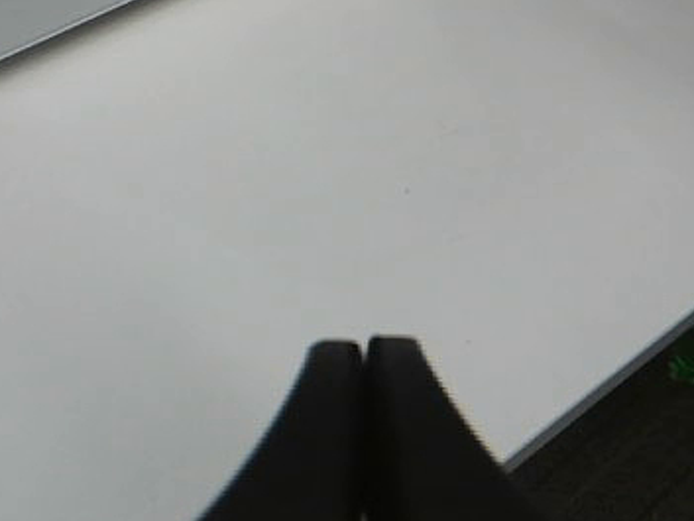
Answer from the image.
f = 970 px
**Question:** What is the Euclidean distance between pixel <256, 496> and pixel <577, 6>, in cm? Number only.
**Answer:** 50.0

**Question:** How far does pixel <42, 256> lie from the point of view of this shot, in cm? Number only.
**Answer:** 44.8

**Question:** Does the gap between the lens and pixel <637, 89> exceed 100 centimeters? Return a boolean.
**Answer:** false

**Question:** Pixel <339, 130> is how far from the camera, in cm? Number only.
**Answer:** 48.8

